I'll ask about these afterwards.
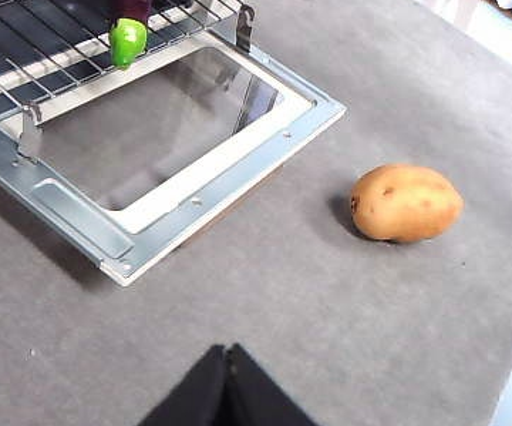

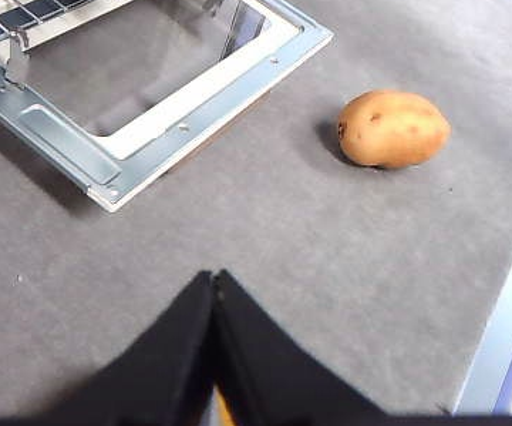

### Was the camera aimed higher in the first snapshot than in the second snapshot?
Yes

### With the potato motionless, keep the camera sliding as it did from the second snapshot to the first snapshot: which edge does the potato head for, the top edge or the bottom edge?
The bottom edge

